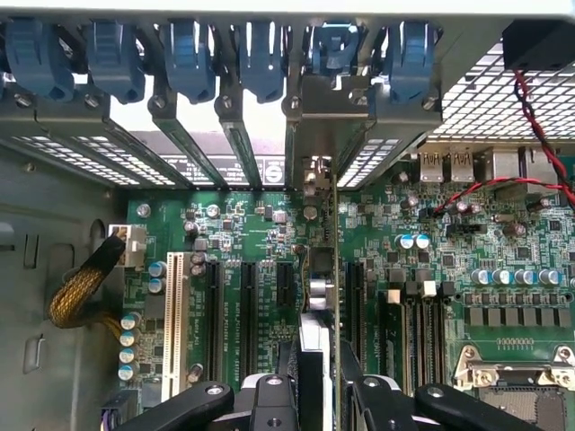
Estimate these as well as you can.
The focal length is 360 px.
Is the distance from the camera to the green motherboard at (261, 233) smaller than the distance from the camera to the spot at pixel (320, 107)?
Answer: no
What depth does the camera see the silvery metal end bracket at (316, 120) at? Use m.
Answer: About 0.108 metres from the camera.
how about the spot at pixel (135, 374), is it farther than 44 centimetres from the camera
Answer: no
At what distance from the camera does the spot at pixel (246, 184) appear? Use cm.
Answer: 20.8 centimetres, roughly.
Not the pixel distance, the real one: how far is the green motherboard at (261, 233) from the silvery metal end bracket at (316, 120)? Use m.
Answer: Roughly 0.115 metres.
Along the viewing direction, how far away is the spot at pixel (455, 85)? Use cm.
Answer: 12.6 centimetres or so.
